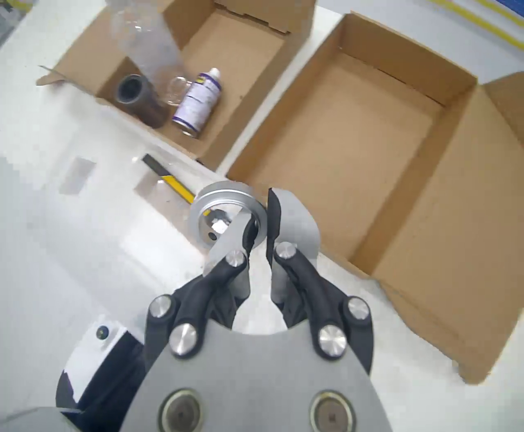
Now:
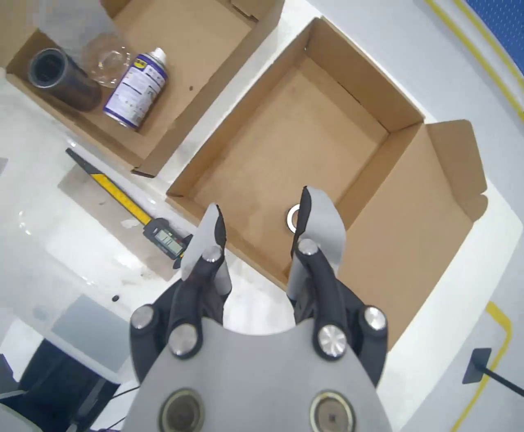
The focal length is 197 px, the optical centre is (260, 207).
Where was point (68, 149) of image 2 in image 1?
[144, 157]
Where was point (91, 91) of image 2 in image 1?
[162, 110]
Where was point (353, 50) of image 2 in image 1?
[386, 33]
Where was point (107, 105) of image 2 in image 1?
[175, 115]
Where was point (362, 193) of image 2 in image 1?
[427, 164]
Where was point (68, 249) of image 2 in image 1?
[138, 244]
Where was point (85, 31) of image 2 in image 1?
[159, 53]
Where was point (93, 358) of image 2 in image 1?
hidden
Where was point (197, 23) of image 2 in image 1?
[242, 47]
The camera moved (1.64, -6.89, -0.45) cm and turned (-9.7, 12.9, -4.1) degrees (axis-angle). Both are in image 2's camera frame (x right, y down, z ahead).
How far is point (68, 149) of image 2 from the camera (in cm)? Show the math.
In image 1: (144, 157)
Lens distortion: too large to triangulate
Depth by eye ≈ 26.3 cm
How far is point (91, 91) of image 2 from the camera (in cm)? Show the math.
In image 1: (162, 110)
Lens distortion: too large to triangulate
Depth by eye ≈ 25.1 cm
